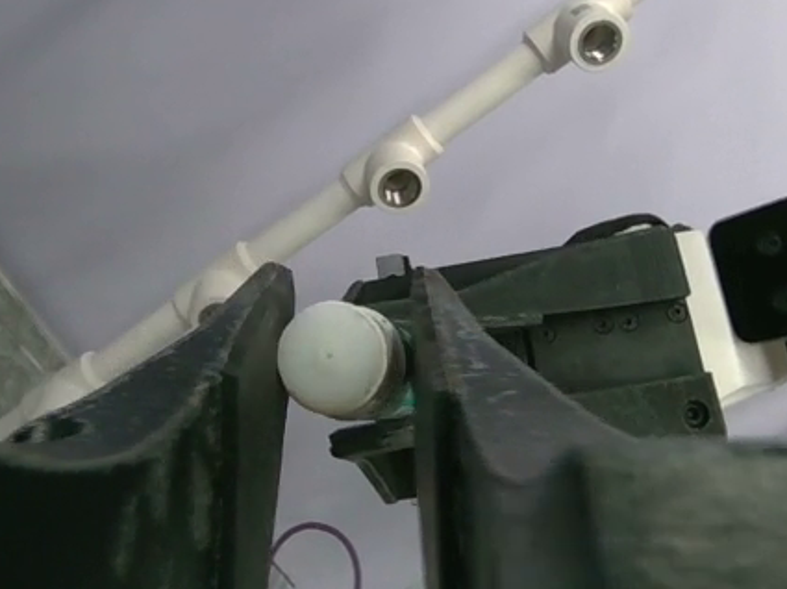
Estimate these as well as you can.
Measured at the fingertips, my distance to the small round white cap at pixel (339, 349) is 2.7 cm.
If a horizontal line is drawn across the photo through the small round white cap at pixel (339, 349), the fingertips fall above it.
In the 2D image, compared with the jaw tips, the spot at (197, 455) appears lower.
